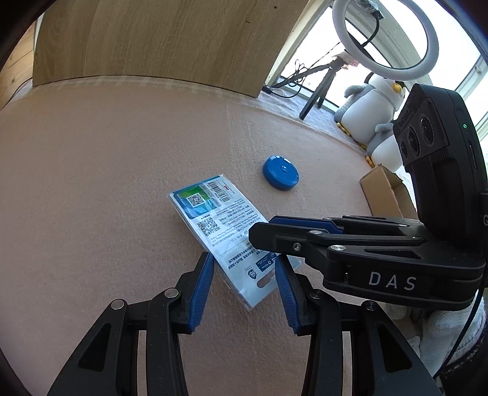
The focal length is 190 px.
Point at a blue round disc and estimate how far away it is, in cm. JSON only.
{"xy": [280, 172], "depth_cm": 22.9}
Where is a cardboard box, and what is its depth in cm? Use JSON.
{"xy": [387, 194], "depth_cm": 28.3}
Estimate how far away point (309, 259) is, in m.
0.090
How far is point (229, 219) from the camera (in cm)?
14.1
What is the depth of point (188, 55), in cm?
24.2
